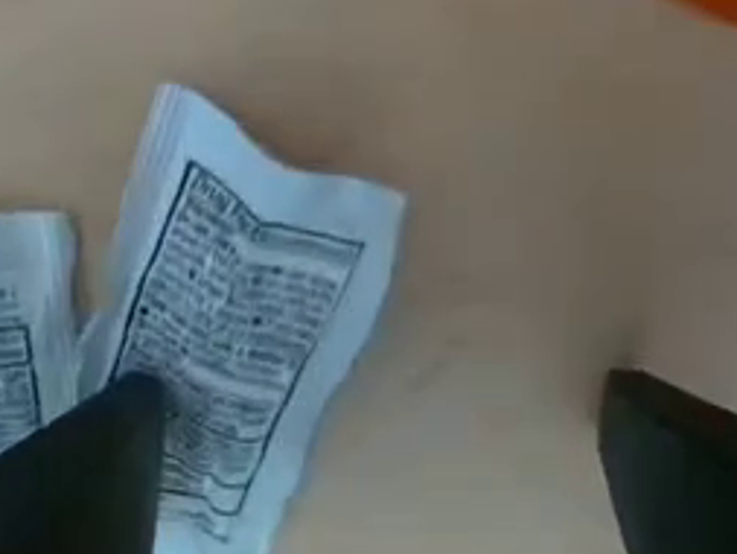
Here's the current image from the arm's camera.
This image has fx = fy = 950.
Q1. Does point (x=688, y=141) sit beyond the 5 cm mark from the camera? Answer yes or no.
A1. yes

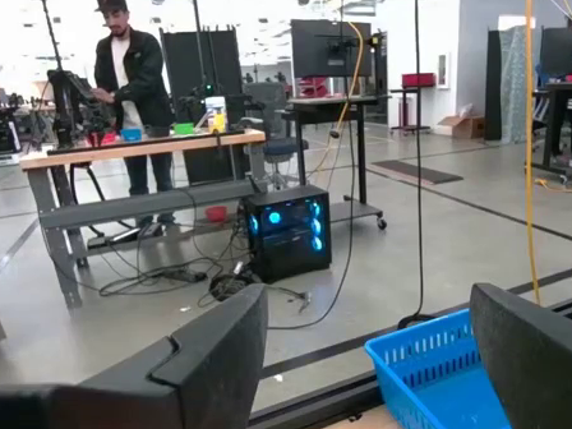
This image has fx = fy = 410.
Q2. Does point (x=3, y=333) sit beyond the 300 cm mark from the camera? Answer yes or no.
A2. no

